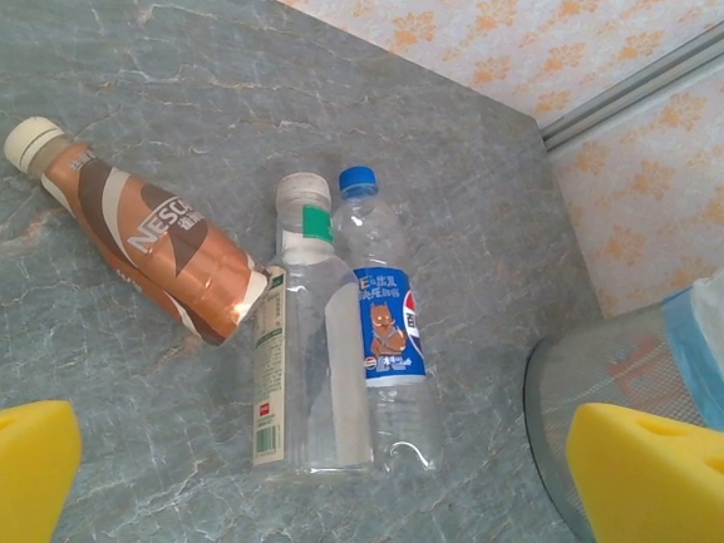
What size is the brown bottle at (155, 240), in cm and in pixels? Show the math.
Real size ≈ 16.1 cm
Edges: (13, 131), (248, 312)
Apparent size = sqrt((248 - 13)^2 + (312 - 131)^2) = 297 px
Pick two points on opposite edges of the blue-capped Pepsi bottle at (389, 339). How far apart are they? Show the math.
Real size ≈ 22.3 cm
Edges: (357, 167), (413, 467)
Apparent size = sqrt((413 - 357)^2 + (467 - 167)^2) = 305 px
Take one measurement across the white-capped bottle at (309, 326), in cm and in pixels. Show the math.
Real size ≈ 6.6 cm
Edges: (256, 326), (360, 326)
Apparent size = 360 - 256 = 104 px
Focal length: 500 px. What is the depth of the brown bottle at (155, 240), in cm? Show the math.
Depth = focal length * real size / apparent size = 500 * 16.1 / 297 = 27.1 cm
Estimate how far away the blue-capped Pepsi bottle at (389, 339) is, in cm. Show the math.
Depth = focal length * real size / apparent size = 500 * 22.3 / 305 = 36.6 cm
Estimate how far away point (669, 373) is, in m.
0.372
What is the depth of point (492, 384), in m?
0.459
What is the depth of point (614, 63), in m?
0.652
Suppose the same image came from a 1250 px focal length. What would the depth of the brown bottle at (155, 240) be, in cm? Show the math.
Depth = focal length * real size / apparent size = 1250 * 16.1 / 297 = 67.8 cm
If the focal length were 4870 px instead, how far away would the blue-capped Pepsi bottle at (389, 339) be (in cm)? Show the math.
Depth = focal length * real size / apparent size = 4870 * 22.3 / 305 = 356.1 cm
